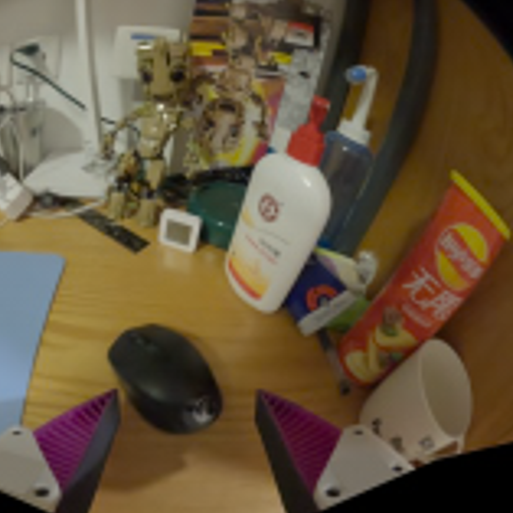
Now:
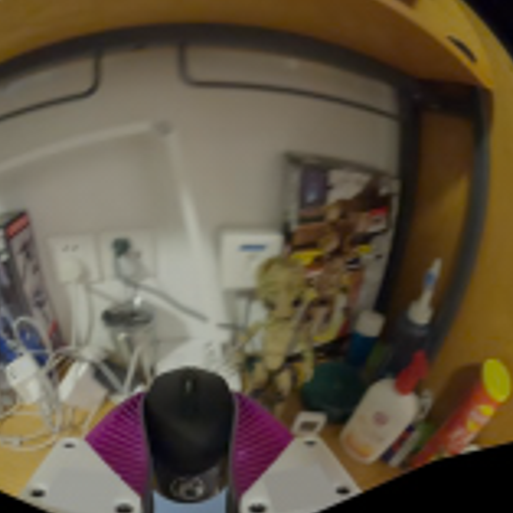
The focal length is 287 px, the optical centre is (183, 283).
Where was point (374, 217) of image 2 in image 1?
[296, 30]
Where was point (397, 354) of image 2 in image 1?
hidden
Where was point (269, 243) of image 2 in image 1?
[164, 35]
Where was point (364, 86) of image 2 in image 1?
out of view
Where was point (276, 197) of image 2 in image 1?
[187, 9]
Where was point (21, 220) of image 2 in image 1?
out of view
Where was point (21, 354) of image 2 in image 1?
out of view
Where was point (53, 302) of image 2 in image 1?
out of view
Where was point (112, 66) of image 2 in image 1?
out of view
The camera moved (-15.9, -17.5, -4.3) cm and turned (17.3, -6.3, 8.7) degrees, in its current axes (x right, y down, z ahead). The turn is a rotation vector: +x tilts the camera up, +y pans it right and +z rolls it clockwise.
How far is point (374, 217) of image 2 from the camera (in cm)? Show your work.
In image 1: (296, 30)
Lens distortion: too large to triangulate
Estimated depth ≈ 35.8 cm
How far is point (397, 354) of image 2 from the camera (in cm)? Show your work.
In image 1: hidden, so can't triangulate
Estimated depth ≈ 35.3 cm
